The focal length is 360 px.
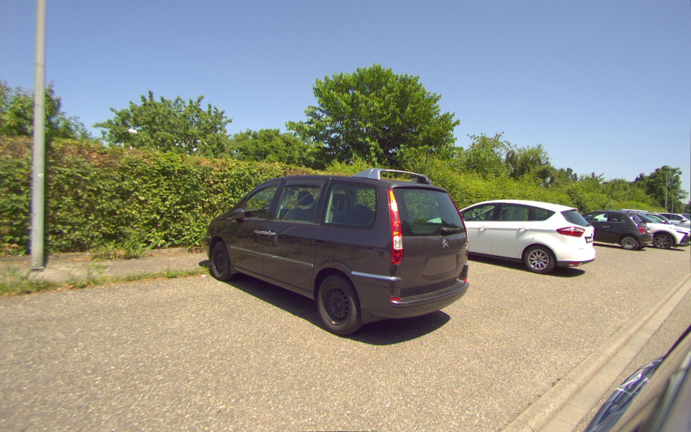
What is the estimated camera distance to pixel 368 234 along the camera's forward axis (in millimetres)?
3643

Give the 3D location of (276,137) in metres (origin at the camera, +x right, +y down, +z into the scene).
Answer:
(-6.73, -7.44, 37.20)

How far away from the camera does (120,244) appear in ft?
23.4

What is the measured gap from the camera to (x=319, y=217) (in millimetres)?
4176

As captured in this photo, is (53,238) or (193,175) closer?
(53,238)

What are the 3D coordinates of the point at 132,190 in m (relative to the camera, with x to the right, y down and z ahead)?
(-4.02, -0.40, 6.89)

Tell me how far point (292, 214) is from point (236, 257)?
77.5 inches

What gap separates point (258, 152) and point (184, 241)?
1144 inches

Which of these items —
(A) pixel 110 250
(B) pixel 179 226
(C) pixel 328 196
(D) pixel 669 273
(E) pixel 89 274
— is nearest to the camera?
(C) pixel 328 196

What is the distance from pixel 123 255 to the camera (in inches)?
266

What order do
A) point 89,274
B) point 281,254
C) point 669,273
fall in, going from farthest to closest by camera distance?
1. point 669,273
2. point 89,274
3. point 281,254

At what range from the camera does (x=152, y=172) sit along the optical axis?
7.12m

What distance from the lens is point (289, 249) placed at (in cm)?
451

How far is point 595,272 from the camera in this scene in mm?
8358

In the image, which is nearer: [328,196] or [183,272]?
[328,196]

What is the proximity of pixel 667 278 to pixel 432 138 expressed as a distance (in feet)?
45.8

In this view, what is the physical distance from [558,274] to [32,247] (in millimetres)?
9789

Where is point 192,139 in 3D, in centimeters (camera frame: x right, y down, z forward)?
(-775, -363, 1869)

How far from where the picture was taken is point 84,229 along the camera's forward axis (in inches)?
256

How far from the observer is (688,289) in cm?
716

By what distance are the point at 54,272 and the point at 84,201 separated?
1.63 metres

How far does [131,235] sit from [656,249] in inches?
730

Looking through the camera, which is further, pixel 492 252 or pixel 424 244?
pixel 492 252
